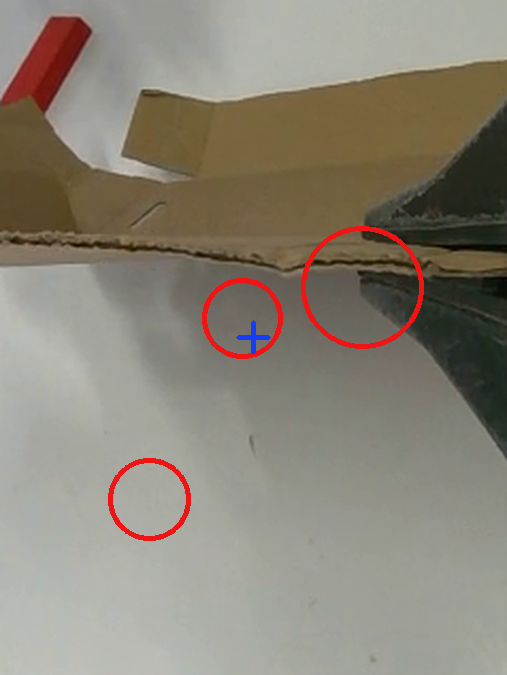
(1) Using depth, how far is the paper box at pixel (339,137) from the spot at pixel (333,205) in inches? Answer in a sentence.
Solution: As the crow flies, the paper box at pixel (339,137) to the spot at pixel (333,205) is 1.8 inches.
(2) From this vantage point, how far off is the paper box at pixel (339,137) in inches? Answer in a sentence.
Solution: The paper box at pixel (339,137) is at a depth of 14.7 inches.
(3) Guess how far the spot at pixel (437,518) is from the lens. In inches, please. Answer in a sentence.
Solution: The spot at pixel (437,518) appears at a camera distance of 11.6 inches.
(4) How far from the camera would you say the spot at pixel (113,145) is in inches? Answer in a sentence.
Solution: The spot at pixel (113,145) sits 17.9 inches from the camera.
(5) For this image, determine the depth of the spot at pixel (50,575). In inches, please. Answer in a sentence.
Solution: From the lens, the spot at pixel (50,575) is about 14.4 inches away.
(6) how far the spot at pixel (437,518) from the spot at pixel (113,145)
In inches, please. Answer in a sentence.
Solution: The straight-line distance between the spot at pixel (437,518) and the spot at pixel (113,145) is 10.6 inches.
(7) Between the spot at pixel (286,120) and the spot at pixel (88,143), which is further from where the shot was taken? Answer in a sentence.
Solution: Between the spot at pixel (286,120) and the spot at pixel (88,143), the one that lies farther from the camera is the spot at pixel (88,143).
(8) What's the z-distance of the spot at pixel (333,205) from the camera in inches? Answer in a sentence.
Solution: Measured from the camera, the spot at pixel (333,205) is 13.5 inches away.
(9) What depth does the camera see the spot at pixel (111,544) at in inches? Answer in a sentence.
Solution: Relative to the camera, the spot at pixel (111,544) sits at a depth of 14.0 inches.
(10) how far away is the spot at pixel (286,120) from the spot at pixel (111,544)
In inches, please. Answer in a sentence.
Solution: A straight line from the spot at pixel (111,544) to the spot at pixel (286,120) would be 8.0 inches long.
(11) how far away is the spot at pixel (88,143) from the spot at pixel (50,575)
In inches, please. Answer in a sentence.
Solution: The real-world distance between the spot at pixel (50,575) and the spot at pixel (88,143) is approximately 9.0 inches.
